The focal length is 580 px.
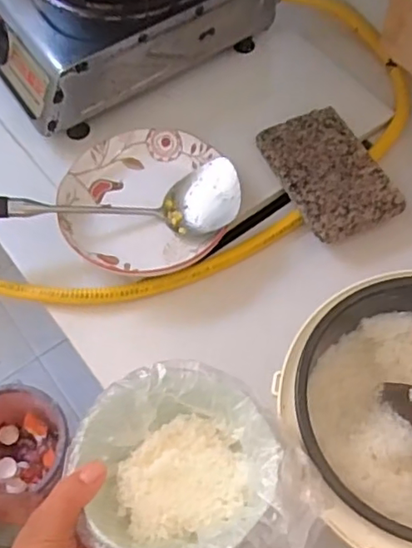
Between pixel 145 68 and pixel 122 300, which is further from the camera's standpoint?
pixel 145 68

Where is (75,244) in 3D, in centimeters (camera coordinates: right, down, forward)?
(-14.9, -3.3, 67.5)

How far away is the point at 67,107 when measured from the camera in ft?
2.51

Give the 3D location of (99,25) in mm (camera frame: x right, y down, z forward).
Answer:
(-131, -304, 755)

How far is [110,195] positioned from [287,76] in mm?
314

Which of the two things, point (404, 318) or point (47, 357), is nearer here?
point (404, 318)

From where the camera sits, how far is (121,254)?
69.0cm

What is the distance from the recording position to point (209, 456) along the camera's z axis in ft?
1.38

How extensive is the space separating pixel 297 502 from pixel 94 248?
417 mm

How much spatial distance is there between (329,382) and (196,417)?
0.13 metres

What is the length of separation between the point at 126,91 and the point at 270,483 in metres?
0.59

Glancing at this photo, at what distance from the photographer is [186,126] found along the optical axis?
32.17 inches

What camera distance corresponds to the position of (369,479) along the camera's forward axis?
0.42 metres

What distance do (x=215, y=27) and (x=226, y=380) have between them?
1.843 feet

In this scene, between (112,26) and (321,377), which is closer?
(321,377)

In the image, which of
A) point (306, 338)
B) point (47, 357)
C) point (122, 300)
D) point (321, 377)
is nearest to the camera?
point (306, 338)

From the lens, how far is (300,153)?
2.427 feet

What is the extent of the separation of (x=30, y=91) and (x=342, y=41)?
438 millimetres

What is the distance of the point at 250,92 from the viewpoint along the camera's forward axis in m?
0.84

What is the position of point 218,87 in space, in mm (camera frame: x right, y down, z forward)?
(18, -260, 850)

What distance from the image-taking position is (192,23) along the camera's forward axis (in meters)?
0.79

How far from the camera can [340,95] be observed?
82.2cm

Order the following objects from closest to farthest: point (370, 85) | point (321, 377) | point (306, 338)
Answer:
point (306, 338)
point (321, 377)
point (370, 85)
